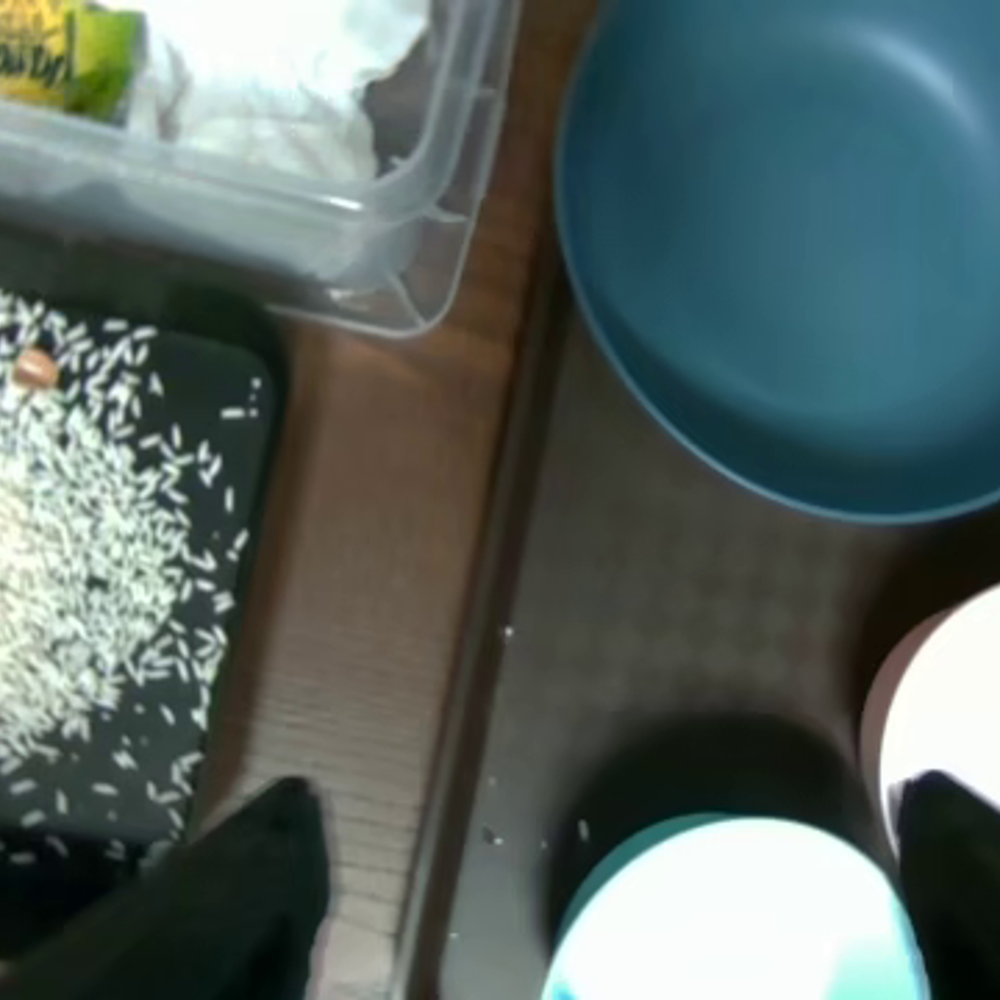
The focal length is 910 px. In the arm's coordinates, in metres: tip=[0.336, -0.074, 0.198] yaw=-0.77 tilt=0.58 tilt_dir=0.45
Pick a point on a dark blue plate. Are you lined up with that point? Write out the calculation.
Dark blue plate: at (854, 184)
Spot straight below the gripper: (462, 653)
Error right in the picture ≈ 0.138 m
Error up in the picture ≈ 0.170 m
Picture right, in the arm's axes = (cos(yaw), sin(yaw)) = (cos(-0.77), sin(-0.77)) = (0.718, -0.696)
Picture up, in the arm's axes = (-sin(yaw), cos(yaw)) = (0.696, 0.718)
Move = error right × picture right + error up × picture up = 0.138 × (0.718, -0.696) + 0.170 × (0.696, 0.718) = (0.217, 0.026) m
Target = tip + move = (0.336, -0.074) + (0.217, 0.026) = (0.553, -0.048) m
Distance to move = √(0.217² + 0.026²) = 0.219 m
Lined up (within 0.02 m)? 0.219 ≥ 0.02, so no
